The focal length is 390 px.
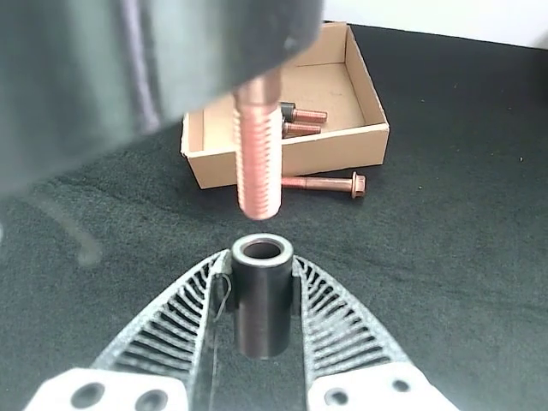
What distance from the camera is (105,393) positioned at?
0.072 meters

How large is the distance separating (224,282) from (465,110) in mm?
322

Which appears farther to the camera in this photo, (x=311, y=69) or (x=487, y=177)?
(x=311, y=69)

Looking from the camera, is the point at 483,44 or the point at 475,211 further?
the point at 483,44

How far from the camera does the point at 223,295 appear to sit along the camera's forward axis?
0.118 m

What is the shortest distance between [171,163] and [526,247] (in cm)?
28.2

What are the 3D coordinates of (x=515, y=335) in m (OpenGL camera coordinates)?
(0.149, -0.083, -0.237)

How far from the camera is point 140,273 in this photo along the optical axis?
0.282m

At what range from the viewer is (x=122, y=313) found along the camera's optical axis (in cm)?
26.6

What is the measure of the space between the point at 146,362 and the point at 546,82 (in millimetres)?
432

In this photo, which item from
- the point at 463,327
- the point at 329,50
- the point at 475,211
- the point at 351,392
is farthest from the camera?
the point at 329,50

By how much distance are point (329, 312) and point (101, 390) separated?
0.179 ft

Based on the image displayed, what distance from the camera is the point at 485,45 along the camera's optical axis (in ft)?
1.339

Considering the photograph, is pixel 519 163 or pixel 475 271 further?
pixel 519 163

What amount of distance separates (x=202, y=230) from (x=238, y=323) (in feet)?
0.586

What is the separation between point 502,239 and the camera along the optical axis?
27.7 centimetres

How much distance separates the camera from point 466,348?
9.28 inches

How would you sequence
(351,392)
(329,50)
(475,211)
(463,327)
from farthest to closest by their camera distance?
(329,50) > (475,211) > (463,327) > (351,392)

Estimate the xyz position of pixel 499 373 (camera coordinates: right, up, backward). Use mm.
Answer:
(133, -101, -225)

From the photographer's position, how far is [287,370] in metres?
0.239

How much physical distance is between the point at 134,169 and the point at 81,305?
0.122m

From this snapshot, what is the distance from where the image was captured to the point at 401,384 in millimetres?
77

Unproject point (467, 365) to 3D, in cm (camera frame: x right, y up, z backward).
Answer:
(11.6, -9.8, -23.0)
